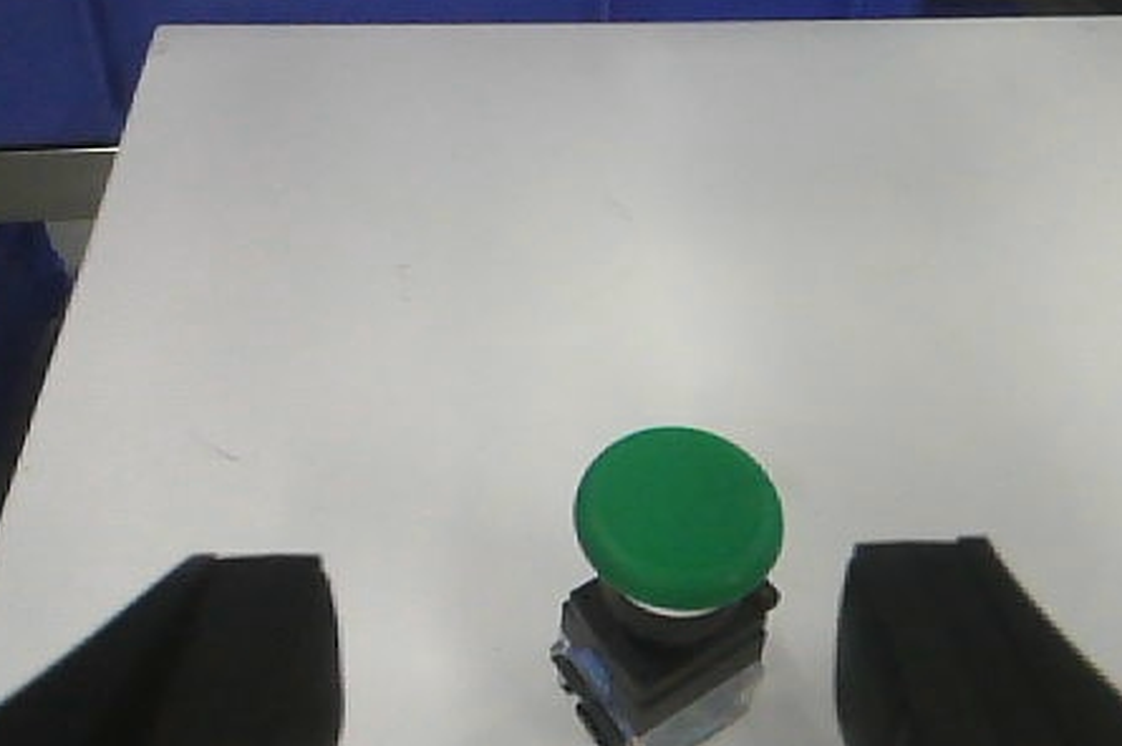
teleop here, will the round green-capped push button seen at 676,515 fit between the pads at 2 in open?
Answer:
yes
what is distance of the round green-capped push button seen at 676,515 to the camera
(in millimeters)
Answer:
Looks like 218 mm.
